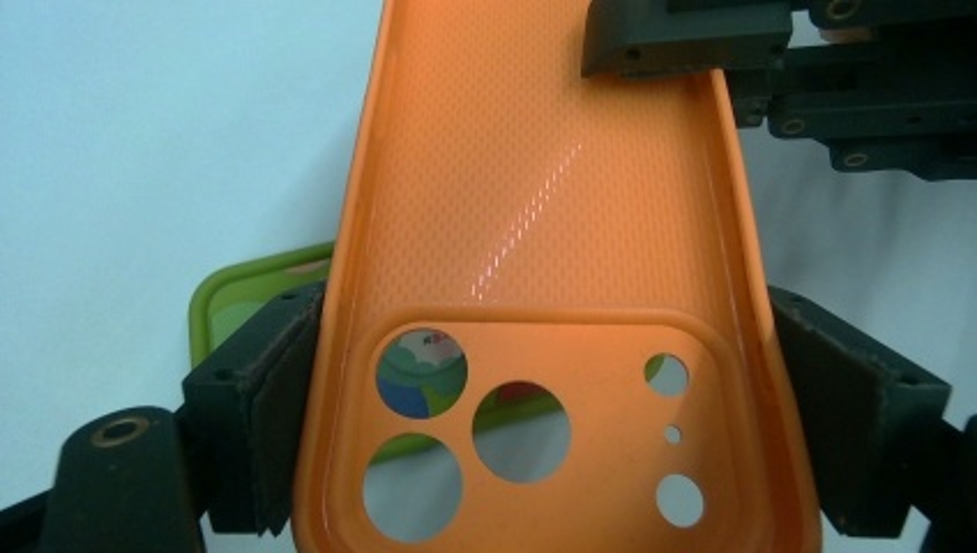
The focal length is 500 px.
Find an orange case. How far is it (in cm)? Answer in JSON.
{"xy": [547, 233], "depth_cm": 8.8}
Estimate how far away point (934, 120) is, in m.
0.110
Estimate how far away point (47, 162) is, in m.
0.203
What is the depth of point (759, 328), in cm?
7.6
